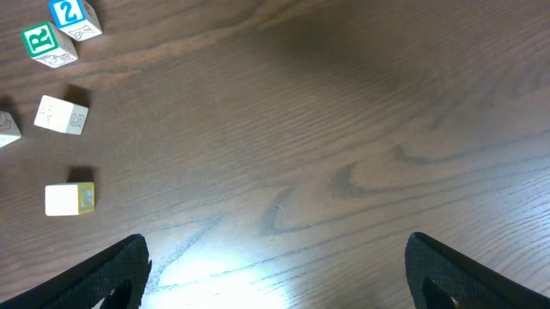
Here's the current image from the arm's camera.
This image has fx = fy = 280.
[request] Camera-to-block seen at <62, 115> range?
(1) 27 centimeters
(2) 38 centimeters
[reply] (1)
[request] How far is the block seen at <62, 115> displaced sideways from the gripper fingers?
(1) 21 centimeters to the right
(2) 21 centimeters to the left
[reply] (2)
